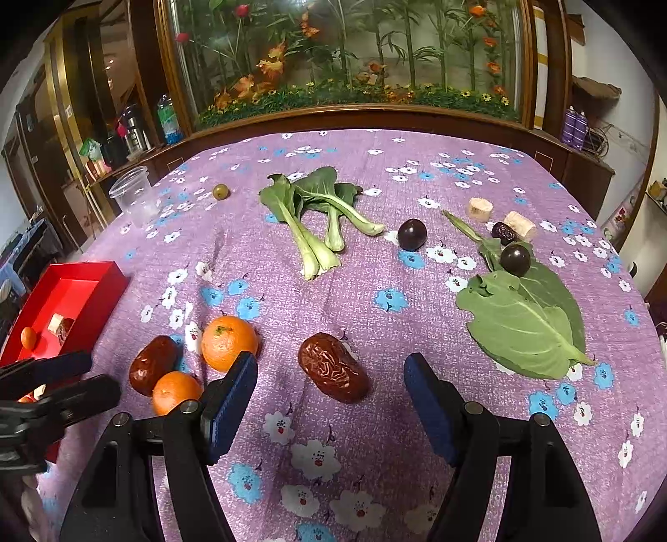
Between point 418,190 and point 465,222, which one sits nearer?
point 465,222

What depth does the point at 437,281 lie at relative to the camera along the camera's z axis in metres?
0.189

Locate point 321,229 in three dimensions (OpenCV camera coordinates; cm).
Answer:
(-0.8, -5.7, 24.7)

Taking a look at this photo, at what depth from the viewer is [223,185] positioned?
32.8 centimetres

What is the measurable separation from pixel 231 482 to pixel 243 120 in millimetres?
1381

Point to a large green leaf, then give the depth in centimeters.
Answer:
(525, 325), 14.0 centimeters

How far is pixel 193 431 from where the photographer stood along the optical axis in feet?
0.211

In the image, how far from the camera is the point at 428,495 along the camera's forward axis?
92 mm

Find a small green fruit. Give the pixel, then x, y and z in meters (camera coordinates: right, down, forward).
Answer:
[221, 191], at (-0.156, -0.139, 0.327)

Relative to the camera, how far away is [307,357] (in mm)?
136

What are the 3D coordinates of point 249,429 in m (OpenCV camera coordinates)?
(-0.047, 0.083, 0.128)

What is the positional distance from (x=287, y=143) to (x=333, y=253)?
1.299 ft

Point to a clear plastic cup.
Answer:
(134, 192)

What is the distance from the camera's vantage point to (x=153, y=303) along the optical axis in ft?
0.679

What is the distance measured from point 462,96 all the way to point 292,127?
85.0cm

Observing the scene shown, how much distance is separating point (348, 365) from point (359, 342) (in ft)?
0.104

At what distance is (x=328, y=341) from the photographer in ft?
0.457

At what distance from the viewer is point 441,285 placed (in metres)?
0.187

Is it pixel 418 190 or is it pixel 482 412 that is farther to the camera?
pixel 418 190

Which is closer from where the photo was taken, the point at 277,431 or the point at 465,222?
the point at 277,431
